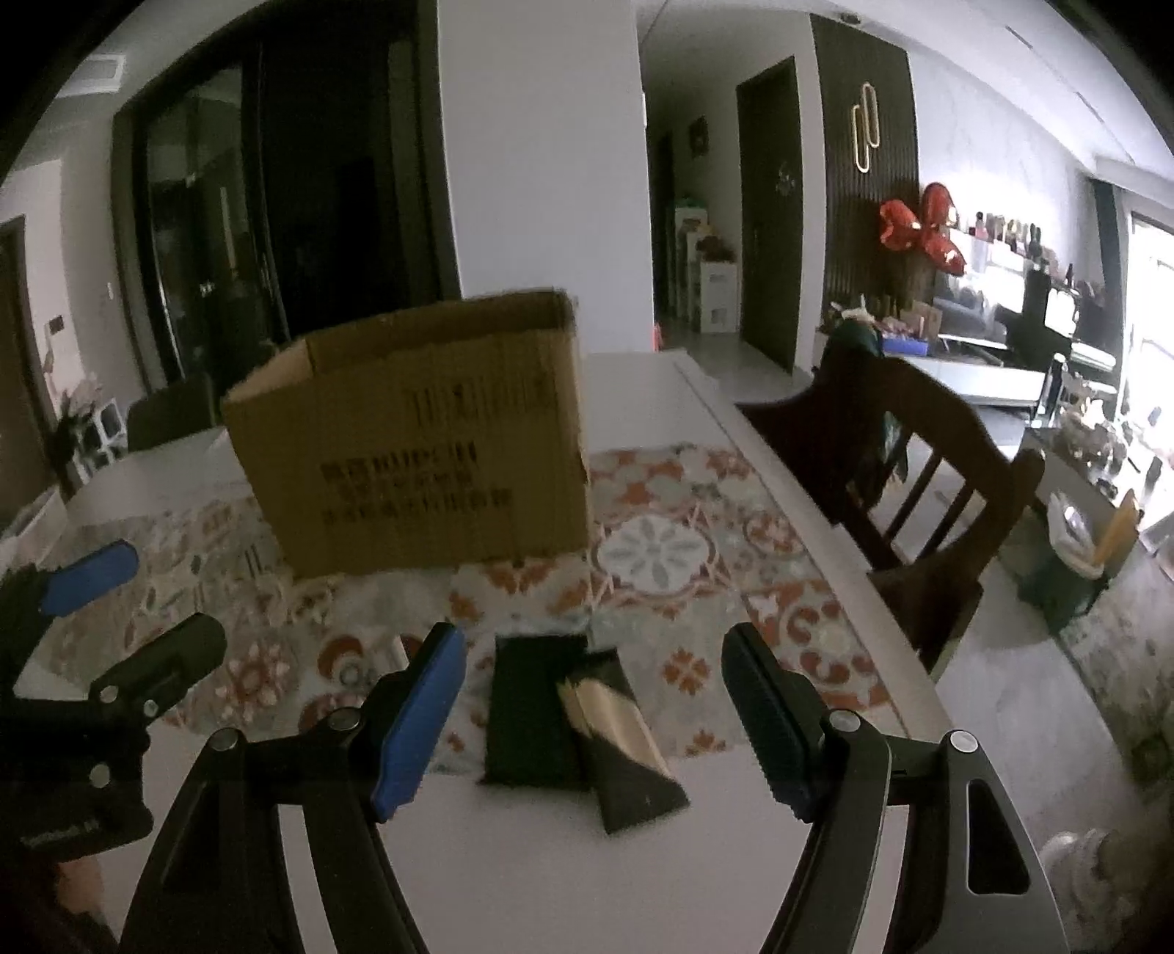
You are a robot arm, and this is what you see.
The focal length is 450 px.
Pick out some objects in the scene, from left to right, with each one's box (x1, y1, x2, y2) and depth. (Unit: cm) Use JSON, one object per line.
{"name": "cardboard box", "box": [222, 291, 591, 577], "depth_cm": 24.0}
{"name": "dark green notebook", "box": [484, 635, 588, 790], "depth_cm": 18.8}
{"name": "cardboard box", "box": [694, 262, 740, 334], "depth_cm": 320.1}
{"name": "brown wooden chair", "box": [740, 346, 1043, 670], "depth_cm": 53.4}
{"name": "red balloon", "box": [880, 183, 966, 275], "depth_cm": 164.2}
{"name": "cardboard box", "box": [900, 301, 943, 345], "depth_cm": 180.6}

